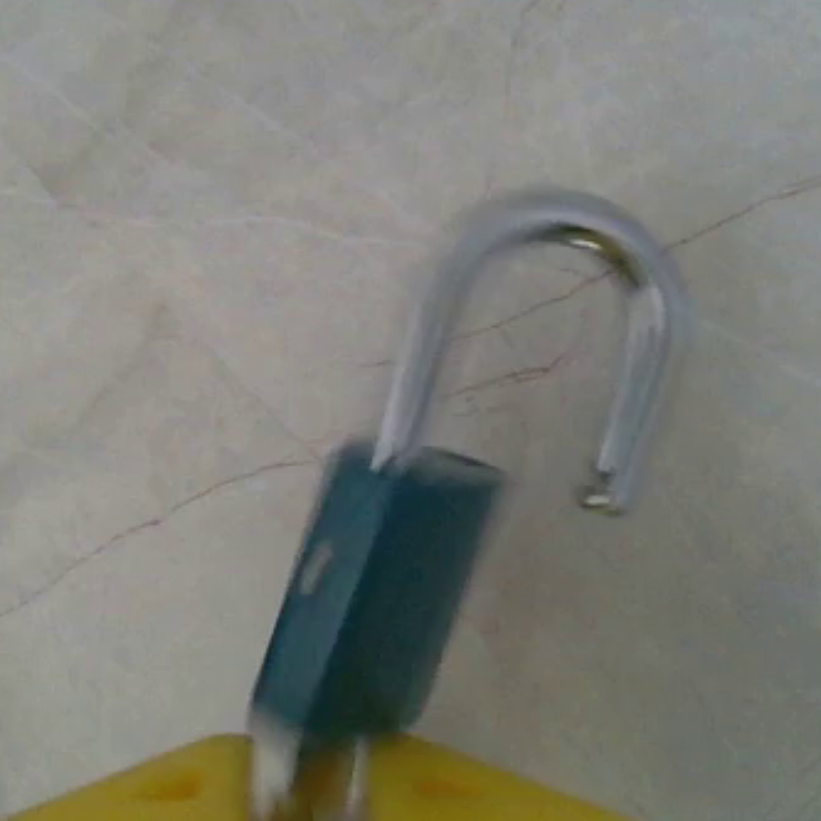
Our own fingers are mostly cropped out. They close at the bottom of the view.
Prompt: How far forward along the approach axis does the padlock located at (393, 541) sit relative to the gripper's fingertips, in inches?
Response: Around 0.2 in to go.

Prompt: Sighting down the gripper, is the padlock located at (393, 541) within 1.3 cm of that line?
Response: no

